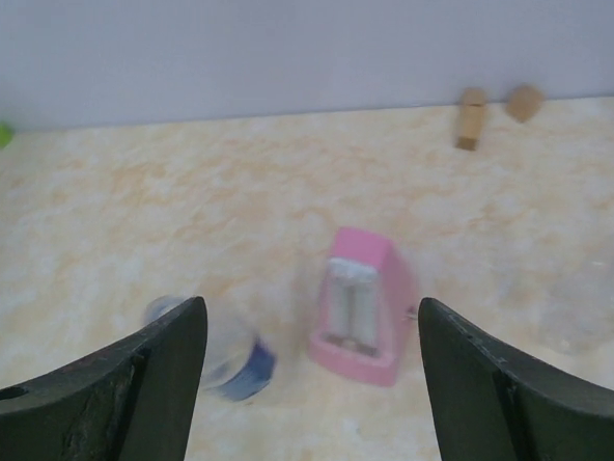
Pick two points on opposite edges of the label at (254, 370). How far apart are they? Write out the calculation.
Real size ≈ 5.1 cm
Opposite edges: (231, 399), (270, 351)
Size in pixels = √((270 - 231)² + (399 - 351)²) = 62 px
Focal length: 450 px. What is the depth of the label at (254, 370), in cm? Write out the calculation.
Distance = focal length · real size / size in pixels = 450 · 5.1 / 62 = 37.0 cm
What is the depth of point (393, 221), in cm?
53.0
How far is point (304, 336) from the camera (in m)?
0.482
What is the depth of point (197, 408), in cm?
46.2
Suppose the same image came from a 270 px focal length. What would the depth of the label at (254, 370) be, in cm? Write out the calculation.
Distance = focal length · real size / size in pixels = 270 · 5.1 / 62 = 22.2 cm
